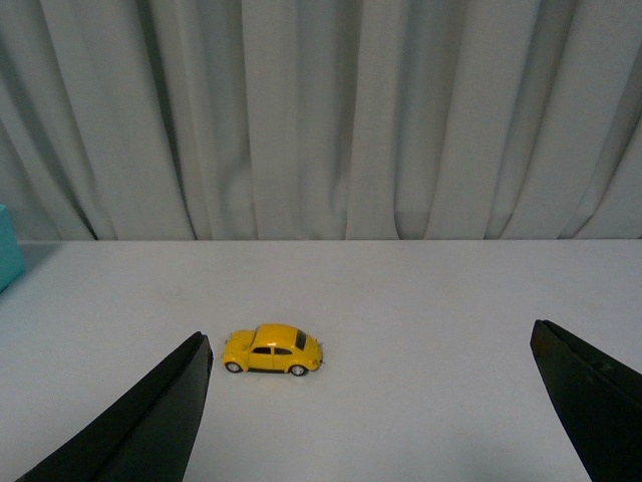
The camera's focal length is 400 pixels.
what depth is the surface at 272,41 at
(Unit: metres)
0.476 metres
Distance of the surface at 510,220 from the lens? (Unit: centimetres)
63.7 centimetres
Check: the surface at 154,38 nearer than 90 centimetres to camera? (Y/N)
Y
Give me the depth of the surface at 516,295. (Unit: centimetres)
54.7 centimetres
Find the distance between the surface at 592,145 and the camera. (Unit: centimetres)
54.0 centimetres
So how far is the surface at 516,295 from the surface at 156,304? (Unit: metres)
0.487 metres
